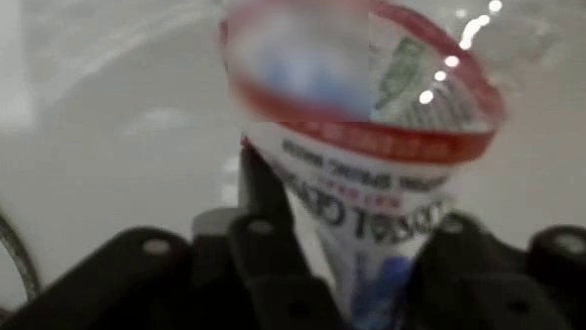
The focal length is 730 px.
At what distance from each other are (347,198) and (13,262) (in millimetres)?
190

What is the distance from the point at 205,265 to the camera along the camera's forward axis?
125 millimetres

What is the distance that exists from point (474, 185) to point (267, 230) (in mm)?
116

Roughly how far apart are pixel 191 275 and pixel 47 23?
0.443 feet

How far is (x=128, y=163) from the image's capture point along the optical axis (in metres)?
0.24

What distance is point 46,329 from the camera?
0.318ft

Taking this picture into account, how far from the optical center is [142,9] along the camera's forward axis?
0.708 feet

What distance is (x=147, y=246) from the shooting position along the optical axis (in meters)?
0.12

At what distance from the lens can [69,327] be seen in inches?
3.84

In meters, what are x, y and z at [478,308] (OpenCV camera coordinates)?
(0.024, 0.019, 0.103)

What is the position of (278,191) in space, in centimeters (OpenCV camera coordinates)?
(-0.3, 0.5, 14.4)

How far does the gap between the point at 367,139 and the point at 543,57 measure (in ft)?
0.32

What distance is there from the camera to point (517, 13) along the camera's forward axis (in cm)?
20.0

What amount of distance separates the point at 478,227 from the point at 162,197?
0.14 metres

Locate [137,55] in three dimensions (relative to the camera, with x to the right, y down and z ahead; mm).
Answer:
(-49, -35, 224)

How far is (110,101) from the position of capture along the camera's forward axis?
0.768 feet

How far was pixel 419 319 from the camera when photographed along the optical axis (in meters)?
0.13

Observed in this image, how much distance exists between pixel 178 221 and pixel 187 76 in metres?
0.06
